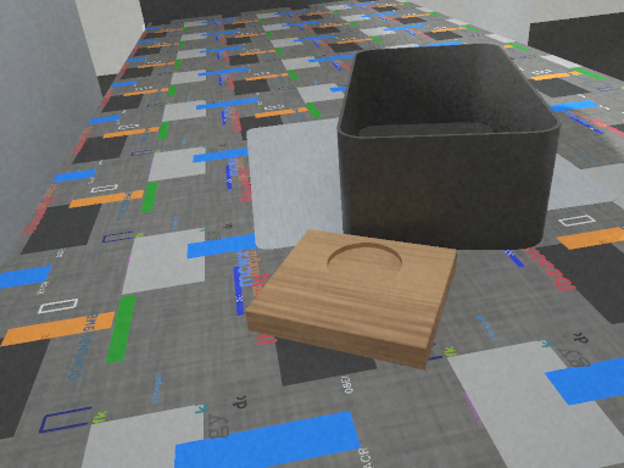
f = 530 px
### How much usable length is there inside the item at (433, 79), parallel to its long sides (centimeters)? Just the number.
24

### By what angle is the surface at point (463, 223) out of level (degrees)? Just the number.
90

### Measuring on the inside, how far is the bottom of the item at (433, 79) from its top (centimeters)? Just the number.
8

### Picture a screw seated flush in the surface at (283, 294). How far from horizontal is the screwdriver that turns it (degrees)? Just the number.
90

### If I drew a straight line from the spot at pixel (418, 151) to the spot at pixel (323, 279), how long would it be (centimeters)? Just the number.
10

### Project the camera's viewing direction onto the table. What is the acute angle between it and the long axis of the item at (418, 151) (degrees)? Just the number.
10

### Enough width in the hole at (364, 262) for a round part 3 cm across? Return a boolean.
true

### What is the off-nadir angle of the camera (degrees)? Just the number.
59

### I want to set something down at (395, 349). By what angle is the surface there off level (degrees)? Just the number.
89

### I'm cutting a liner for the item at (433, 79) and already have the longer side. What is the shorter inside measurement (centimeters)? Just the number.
13

